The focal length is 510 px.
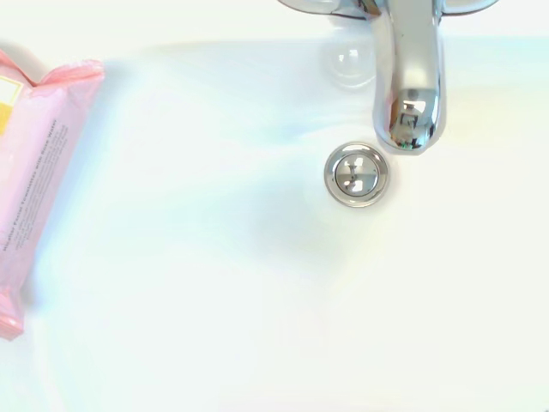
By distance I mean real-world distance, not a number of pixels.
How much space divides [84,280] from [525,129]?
274 millimetres

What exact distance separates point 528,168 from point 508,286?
70 millimetres

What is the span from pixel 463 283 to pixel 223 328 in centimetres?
14.2

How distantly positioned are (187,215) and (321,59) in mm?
124

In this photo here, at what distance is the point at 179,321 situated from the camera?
0.301m

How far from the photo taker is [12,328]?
293 millimetres

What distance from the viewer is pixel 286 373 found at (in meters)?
0.297

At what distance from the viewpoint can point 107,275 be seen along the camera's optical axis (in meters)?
0.304

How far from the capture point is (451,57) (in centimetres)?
30.7

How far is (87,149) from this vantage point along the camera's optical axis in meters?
0.309

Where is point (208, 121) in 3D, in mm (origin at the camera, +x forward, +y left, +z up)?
(309, 44, 53)

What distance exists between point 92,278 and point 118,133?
87mm

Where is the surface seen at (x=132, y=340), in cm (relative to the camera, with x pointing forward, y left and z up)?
(30.1, 8.7, -7.6)

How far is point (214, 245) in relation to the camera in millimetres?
305

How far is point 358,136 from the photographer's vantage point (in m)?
0.310

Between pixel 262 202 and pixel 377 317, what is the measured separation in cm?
9.4

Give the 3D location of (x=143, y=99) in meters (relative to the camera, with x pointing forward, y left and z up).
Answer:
(0.310, 0.083, 0.065)

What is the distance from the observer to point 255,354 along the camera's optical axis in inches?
11.74
